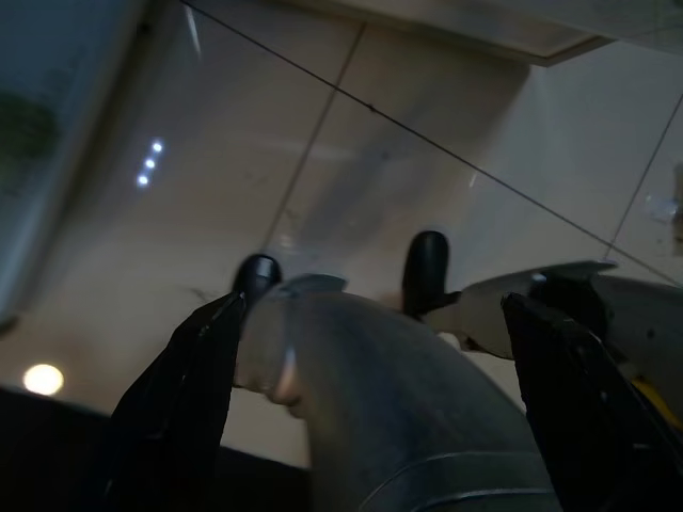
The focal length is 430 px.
The front-to-back separation from the spot at (217, 390) back to the spot at (435, 412) is 0.05 meters.
The estimated depth of the spot at (372, 465) from the camera is 0.13 meters.
The distance between the lens and the spot at (427, 178) is 0.65 meters.
